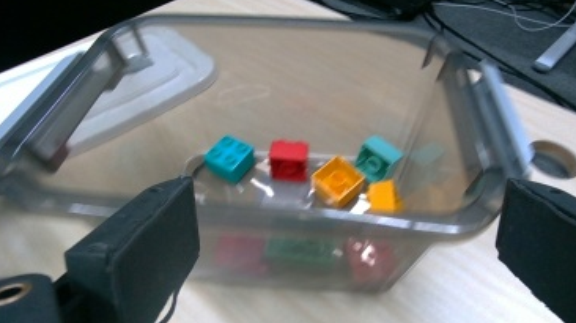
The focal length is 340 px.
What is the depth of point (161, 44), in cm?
25.0
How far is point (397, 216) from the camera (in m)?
0.141
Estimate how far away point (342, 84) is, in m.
0.272
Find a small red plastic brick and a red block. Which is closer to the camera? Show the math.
Small red plastic brick: pixel (290, 152), depth ~ 28.6 cm
Red block: pixel (370, 256), depth ~ 18.5 cm
Compare the depths: 18.5 < 28.6
Closer: red block
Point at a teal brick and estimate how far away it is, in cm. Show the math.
Pixel: (228, 159)
Edge pixels: (216, 145), (246, 172)
Apparent size = sqrt((246 - 216)**2 + (172 - 145)**2) = 40 px
True size ~ 3.6 cm
Distance = focal length * true size / apparent size = 340 * 3.6 / 40 = 30.6 cm
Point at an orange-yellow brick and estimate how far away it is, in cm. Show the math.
Pixel: (337, 180)
Edge pixels: (321, 198), (353, 166)
Apparent size = sqrt((353 - 321)**2 + (198 - 166)**2) = 45 px
True size ~ 3.8 cm
Distance = focal length * true size / apparent size = 340 * 3.8 / 45 = 28.7 cm
